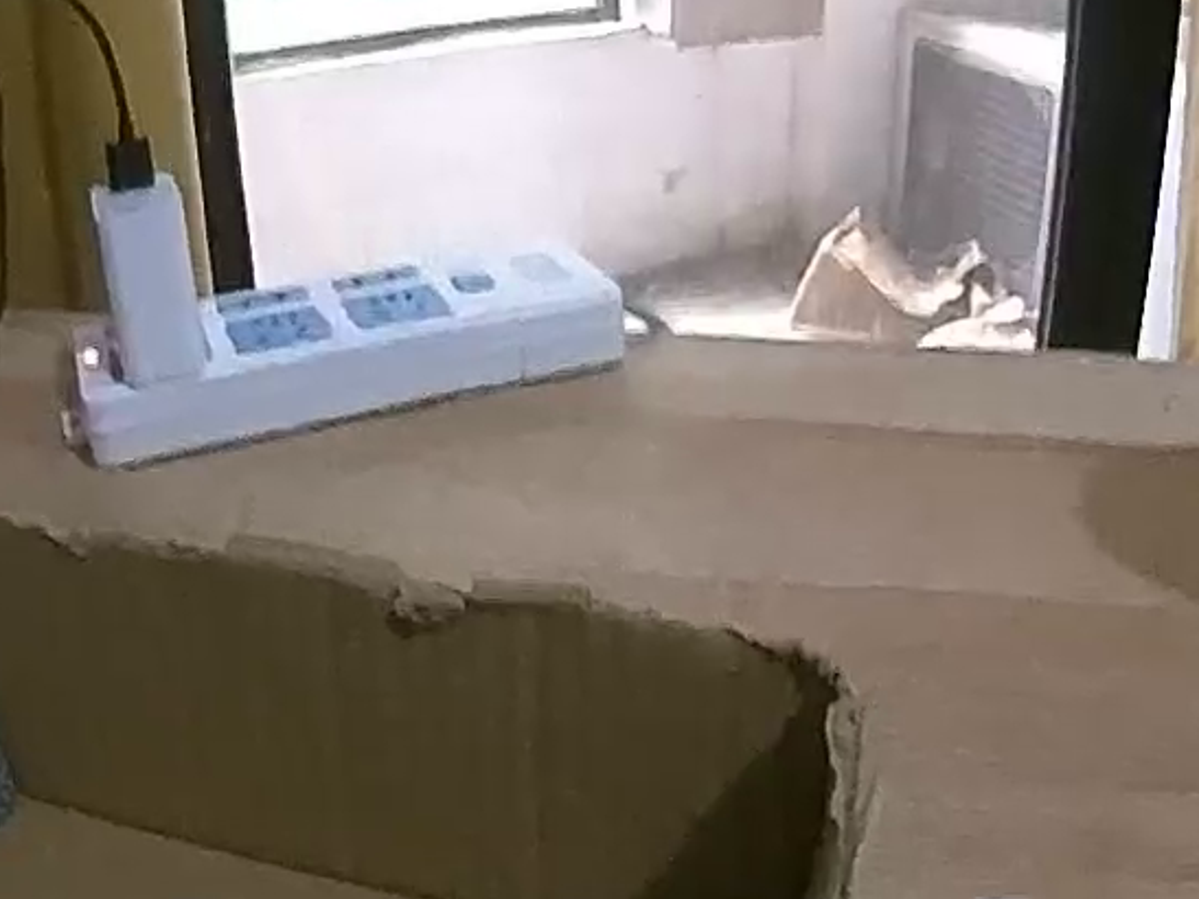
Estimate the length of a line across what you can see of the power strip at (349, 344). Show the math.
Physical size ≈ 18.6 cm
Edges: (78, 400), (617, 289)
Size in pixels = √((617 − 78)² + (400 − 289)²) = 550 px
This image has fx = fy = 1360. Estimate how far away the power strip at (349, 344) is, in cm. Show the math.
Distance from the camera = focal length × physical size ÷ size in pixels = 1360 × 18.6 ÷ 550 = 46.0 cm
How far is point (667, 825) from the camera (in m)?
0.227
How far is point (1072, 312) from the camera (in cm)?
125.5
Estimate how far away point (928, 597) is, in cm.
33.9
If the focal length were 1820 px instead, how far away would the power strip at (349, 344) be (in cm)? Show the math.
Distance from the camera = focal length × physical size ÷ size in pixels = 1820 × 18.6 ÷ 550 = 61.5 cm
